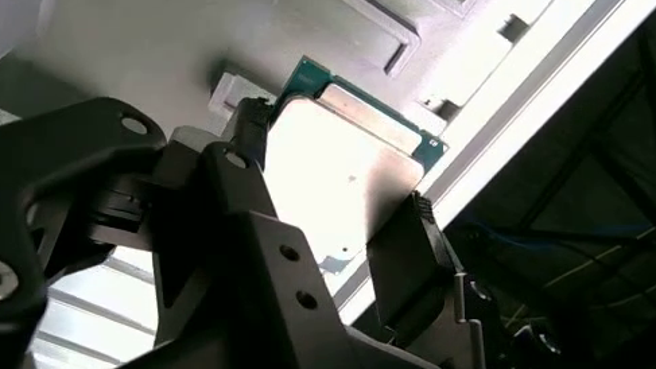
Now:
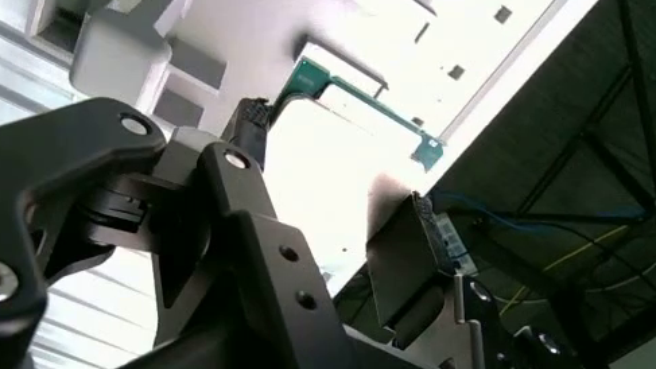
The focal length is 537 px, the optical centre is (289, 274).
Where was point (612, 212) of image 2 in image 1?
[618, 226]
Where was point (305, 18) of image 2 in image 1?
[221, 34]
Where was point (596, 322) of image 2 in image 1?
[598, 340]
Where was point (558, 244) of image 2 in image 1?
[560, 260]
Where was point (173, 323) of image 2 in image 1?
on the gripper
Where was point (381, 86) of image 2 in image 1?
hidden
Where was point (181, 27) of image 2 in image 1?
[40, 49]
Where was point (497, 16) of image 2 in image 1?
[506, 32]
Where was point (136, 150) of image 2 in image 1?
on the gripper
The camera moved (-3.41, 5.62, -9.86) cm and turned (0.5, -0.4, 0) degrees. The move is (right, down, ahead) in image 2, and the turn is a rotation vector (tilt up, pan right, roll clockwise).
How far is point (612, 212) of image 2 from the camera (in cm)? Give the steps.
In image 1: (618, 226)
Lens distortion: small
With the camera's turn undone = (618, 226) rotated by (-0.5, 0.4, 0) degrees = (623, 231)
Shift in y = 231 - 212 = 19 px
Pixels from centre = 231 - 274 = -43 px
Depth = (focal length * move down - pixels from centre * move ahead) / shift = (537 * 5.62 - (-43) * (-9.86)) / 19 = (3017.94 - 423.98) / 19 = 2593.96 / 19 = 136.5 cm
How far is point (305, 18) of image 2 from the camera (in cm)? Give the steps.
In image 1: (221, 34)
Lens distortion: small
With the camera's turn undone = (221, 34) rotated by (-0.5, 0.4, 0) degrees = (225, 40)
Shift in x = 225 - 305 = -80 px
Pixels from centre = 225 - 289 = -64 px
Depth = (focal length * move right - pixels from centre * move ahead) / shift = (537 * (-3.41) - (-64) * (-9.86)) / (-80) = (-1831.17 - 631.04) / (-80) = -2462.21 / (-80) = 30.8 cm
